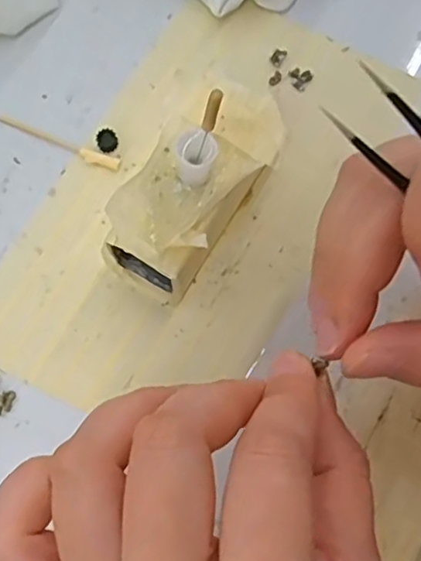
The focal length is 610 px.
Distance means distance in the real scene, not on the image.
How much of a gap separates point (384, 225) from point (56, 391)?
13.9 cm

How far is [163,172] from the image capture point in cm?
22.6

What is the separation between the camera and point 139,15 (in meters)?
0.285

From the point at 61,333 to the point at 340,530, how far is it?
0.134m

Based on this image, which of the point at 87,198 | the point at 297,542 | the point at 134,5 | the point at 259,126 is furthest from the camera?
the point at 134,5

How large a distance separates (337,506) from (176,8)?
22.6 centimetres

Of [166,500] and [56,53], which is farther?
[56,53]

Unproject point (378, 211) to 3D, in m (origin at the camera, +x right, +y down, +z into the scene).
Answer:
(0.042, -0.016, 0.158)

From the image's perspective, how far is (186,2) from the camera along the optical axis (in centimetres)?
28.4

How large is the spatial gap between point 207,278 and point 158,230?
3.8cm

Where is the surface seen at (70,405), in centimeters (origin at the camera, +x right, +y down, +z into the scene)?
(-5.5, 4.9, 23.0)

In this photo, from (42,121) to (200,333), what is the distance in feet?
0.377

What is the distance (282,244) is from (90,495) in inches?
5.81

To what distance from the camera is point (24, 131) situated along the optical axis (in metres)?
0.265

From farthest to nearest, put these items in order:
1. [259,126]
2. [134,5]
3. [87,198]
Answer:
[134,5], [87,198], [259,126]

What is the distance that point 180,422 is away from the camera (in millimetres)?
135

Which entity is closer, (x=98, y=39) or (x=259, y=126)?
(x=259, y=126)

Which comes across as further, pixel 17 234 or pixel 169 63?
pixel 169 63

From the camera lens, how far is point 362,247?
16.0cm

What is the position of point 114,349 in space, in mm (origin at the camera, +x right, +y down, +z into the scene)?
(-39, 28, 237)

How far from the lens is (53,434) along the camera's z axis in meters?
0.226

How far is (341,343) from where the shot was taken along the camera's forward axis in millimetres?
165

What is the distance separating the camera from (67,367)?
0.233 meters
